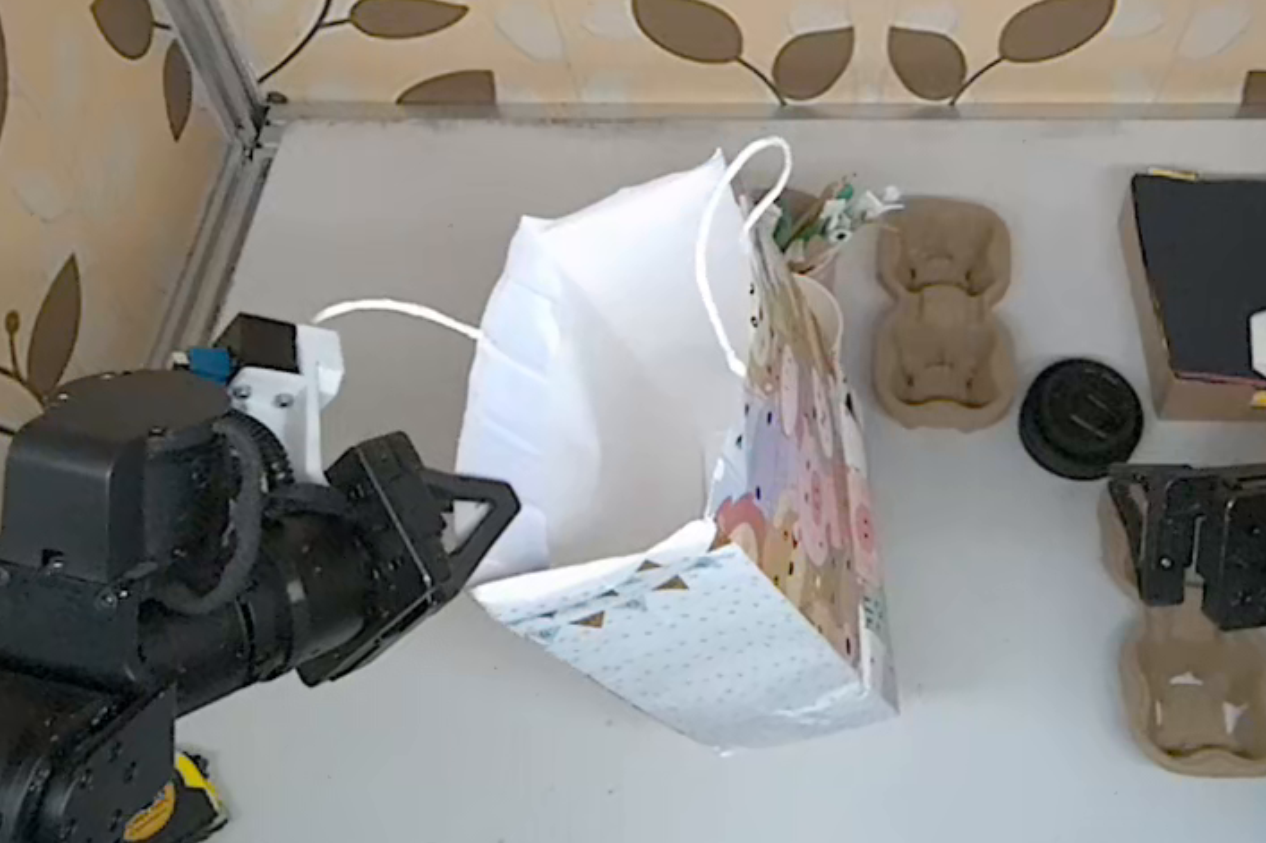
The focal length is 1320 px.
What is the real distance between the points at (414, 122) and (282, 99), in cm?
14.6
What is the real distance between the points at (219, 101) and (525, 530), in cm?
78.2
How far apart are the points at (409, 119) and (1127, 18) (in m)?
0.67
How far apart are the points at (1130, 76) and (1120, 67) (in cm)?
1.4
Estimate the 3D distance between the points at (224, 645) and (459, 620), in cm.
11.0
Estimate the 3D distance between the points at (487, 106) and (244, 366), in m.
0.75
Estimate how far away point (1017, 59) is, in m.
1.22
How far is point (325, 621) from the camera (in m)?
0.48
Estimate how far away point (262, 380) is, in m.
0.55
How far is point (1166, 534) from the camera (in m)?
0.58
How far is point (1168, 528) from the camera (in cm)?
58.5
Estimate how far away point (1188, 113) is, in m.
1.26
